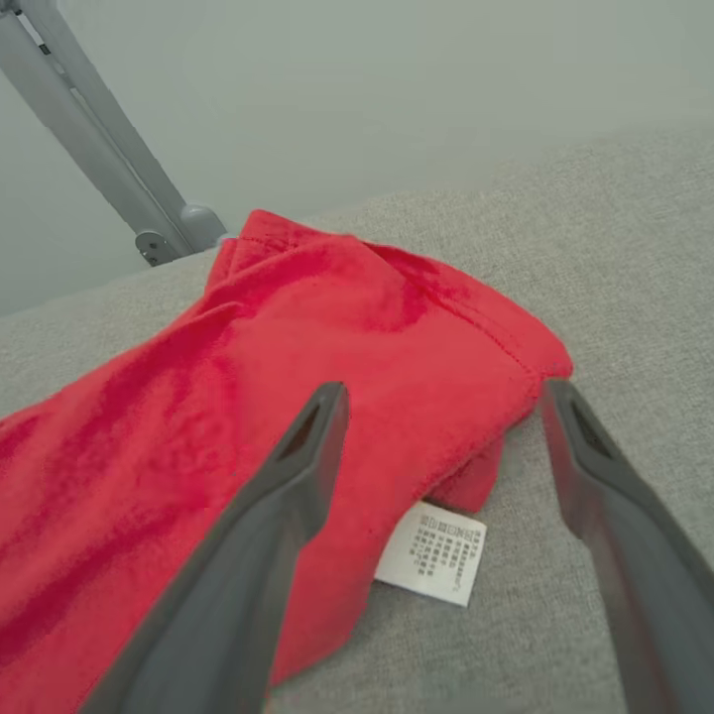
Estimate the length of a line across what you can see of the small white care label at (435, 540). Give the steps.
Real size: about 2.7 cm
Opposite edges: (419, 594), (445, 510)
Size in pixels = sqrt((445 - 419)^2 + (594 - 510)^2) = 88 px
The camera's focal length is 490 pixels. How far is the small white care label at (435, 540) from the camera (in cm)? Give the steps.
Distance = focal length * real size / size in pixels = 490 * 2.7 / 88 = 15.0 cm
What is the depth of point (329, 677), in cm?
14.3
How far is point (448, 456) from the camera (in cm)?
16.0
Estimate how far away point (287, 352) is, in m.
0.194
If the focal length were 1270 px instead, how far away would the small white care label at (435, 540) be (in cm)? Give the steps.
Distance = focal length * real size / size in pixels = 1270 * 2.7 / 88 = 39.0 cm
